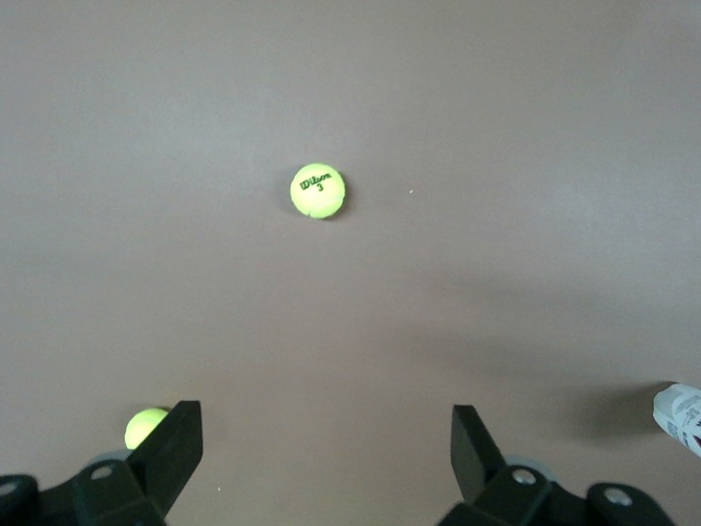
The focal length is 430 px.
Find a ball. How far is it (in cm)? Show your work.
Location: (318, 189)
Edge pixels: (317, 163), (317, 218)
Size in the image = 218 − 163 = 55 px
Real size ≈ 6.8 cm
Distance = focal length × real size ÷ size in the image = 430 × 6.8 ÷ 55 = 53.2 cm
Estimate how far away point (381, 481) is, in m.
0.634
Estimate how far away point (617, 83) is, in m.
0.544
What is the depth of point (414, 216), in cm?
57.9
